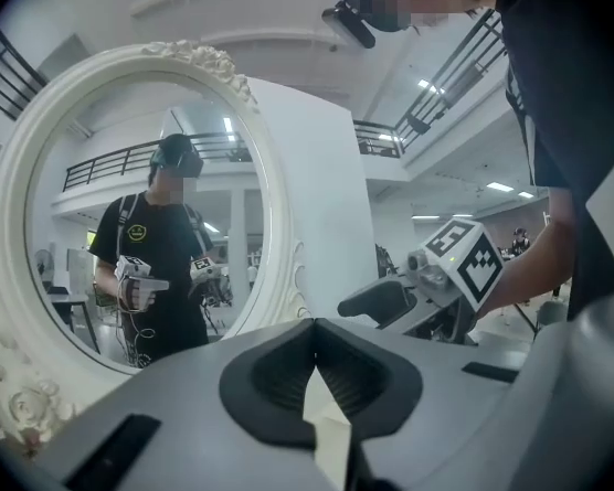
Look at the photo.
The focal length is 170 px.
(1) Camera distance of pixel <402, 174>? Round it. Use a full sentence.
Solution: Pixel <402, 174> has a depth from the camera of 10 ft.
(2) Could you estimate how far pixel <392, 120> is from the camera? Round it. Use a full sentence.
Solution: Looking through the camera, pixel <392, 120> is about 10 ft away.
(3) In this picture, how far from the camera is pixel <254, 115>? Round it. Use a full sentence.
Solution: The estimated depth of pixel <254, 115> from the camera is 1 ft.
(4) Find the depth of pixel <421, 121>. Round it. Use a full sentence.
Solution: Pixel <421, 121> appears at a camera distance of 9 ft.
